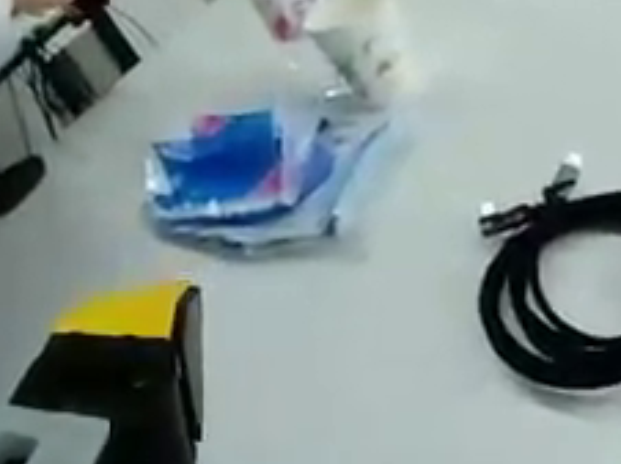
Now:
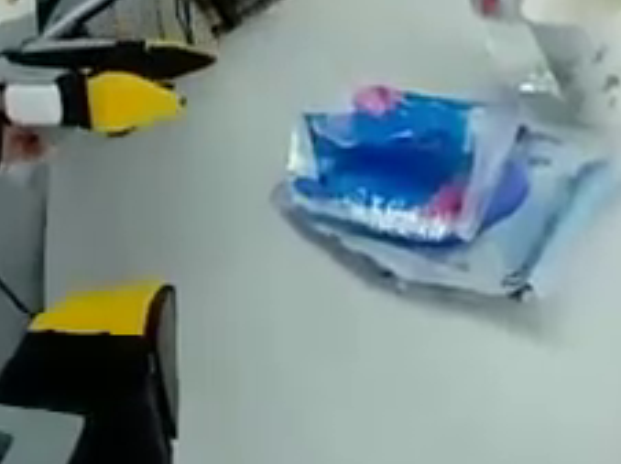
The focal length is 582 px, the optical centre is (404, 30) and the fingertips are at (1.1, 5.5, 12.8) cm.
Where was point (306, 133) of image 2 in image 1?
[157, 158]
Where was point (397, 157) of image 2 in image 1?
[228, 159]
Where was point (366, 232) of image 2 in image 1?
[215, 222]
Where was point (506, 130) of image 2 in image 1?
[310, 121]
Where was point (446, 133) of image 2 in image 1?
[263, 132]
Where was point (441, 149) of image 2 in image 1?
[260, 143]
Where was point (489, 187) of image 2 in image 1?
[301, 163]
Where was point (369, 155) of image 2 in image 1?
[207, 162]
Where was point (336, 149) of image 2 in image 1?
[181, 164]
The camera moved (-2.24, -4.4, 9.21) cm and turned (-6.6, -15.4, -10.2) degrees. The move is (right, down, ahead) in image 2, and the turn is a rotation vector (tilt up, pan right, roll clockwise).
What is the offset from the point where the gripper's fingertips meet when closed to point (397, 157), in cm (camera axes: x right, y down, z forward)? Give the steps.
In image 1: (228, 159)
Lens distortion: small
Without the rotation = (228, 159) rotated by (6.6, 15.4, 10.2) degrees = (378, 68)
Parallax in y = 68 − 157 = -89 px
Pixels from centre = 68 − 30 = 38 px
Depth = (focal length × move down − pixels from centre × move ahead) ÷ parallax = (582 × (-4.4) − 38 × 9.21) ÷ (-89) = (-2560.8 − 349.98) ÷ (-89) = -2910.78 ÷ (-89) = 32.7 cm
Right of the camera ≈ -0.5 cm
Down from the camera ≈ 7.3 cm
From the fingertips = (right, down, depth) − fingertips = (-0.5, 7.3, 32.7) − (1.1, 5.5, 12.8) = (-1.6, 1.8, 19.9) cm
Between the fingers? no
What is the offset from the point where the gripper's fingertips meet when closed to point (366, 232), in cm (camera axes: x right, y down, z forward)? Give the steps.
In image 1: (215, 222)
Lens distortion: large, but it has little effect on this depth
Without the rotation = (215, 222) rotated by (6.6, 15.4, 10.2) degrees = (357, 122)
Parallax in y = 122 − 232 = -110 px
Pixels from centre = 122 − 30 = 92 px
Depth = (focal length × move down − pixels from centre × move ahead) ÷ parallax = (582 × (-4.4) − 92 × 9.21) ÷ (-110) = (-2560.8 − 847.32) ÷ (-110) = -3408.12 ÷ (-110) = 31.0 cm
Right of the camera ≈ -2.1 cm
Down from the camera ≈ 11.3 cm
From the fingertips = (right, down, depth) − fingertips = (-2.1, 11.3, 31.0) − (1.1, 5.5, 12.8) = (-3.2, 5.8, 18.2) cm
Between the fingers? no
